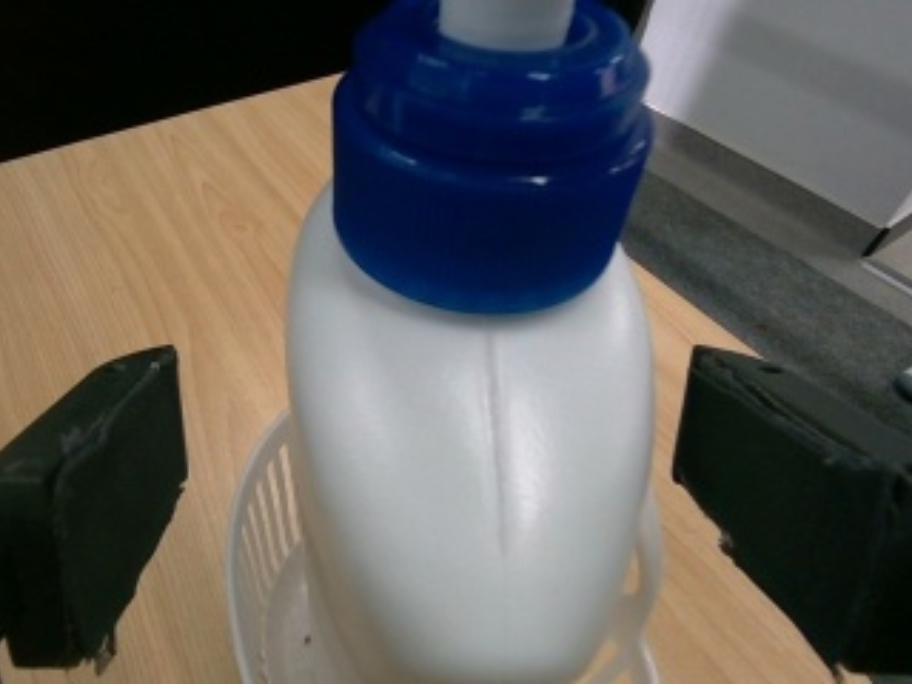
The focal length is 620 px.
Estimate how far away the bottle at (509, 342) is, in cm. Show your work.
Real size ≈ 4.3 cm
Opposite edges: (289, 342), (648, 342)
Size in pixels = 648 - 289 = 359 px
Depth = focal length × real size / size in pixels = 620 × 4.3 / 359 = 7.4 cm
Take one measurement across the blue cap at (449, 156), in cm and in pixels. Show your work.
Real size ≈ 3.3 cm
Opposite edges: (334, 156), (645, 156)
Size in pixels = 645 - 334 = 311 px
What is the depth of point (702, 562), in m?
0.26
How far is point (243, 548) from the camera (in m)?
0.18
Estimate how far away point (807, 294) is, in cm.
123.2
